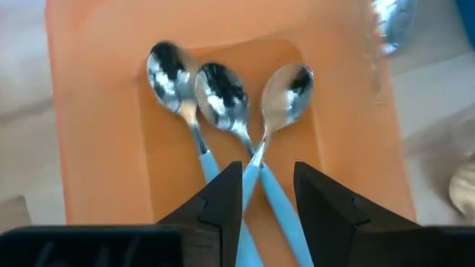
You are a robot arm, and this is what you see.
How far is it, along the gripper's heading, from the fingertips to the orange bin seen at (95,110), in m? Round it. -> 0.05 metres
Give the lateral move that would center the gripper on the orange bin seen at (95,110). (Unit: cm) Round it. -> 10 centimetres to the left
